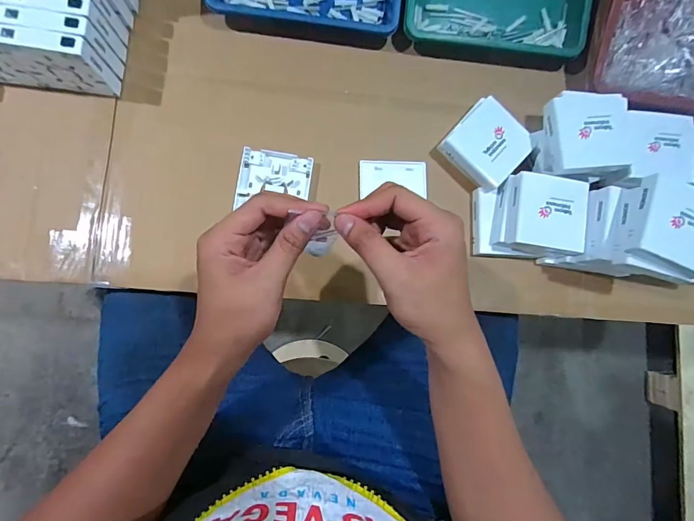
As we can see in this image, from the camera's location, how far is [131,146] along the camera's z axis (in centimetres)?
47.6

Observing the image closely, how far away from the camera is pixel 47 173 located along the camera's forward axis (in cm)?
47.0

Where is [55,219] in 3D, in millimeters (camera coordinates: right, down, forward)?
(-350, -49, 467)

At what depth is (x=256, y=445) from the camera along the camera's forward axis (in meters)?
0.381

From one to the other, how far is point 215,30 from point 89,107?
18.1cm

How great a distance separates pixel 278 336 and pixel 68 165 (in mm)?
805

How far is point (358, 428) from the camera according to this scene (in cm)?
41.3

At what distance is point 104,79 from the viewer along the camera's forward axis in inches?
17.59

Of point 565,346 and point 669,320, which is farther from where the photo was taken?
point 565,346

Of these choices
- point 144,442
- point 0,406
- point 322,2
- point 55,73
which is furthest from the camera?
point 0,406

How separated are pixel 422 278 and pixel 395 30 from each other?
37.4 centimetres

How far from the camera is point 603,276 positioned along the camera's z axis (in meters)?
0.503

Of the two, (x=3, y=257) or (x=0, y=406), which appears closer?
(x=3, y=257)

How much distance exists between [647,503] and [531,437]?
355 mm

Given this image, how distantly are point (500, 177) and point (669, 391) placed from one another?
45.53 inches

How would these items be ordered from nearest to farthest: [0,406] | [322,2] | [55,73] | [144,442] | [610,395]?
[144,442]
[55,73]
[322,2]
[0,406]
[610,395]

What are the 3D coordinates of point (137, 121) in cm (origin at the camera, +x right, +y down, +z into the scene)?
(-25.6, -17.0, 47.7)

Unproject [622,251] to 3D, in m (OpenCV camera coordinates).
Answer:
(0.290, -0.009, 0.410)

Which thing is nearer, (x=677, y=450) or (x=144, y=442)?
(x=144, y=442)

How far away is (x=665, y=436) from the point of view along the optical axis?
1171mm

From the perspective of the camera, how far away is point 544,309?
0.507 m

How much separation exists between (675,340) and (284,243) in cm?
135.1

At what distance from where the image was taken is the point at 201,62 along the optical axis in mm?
493
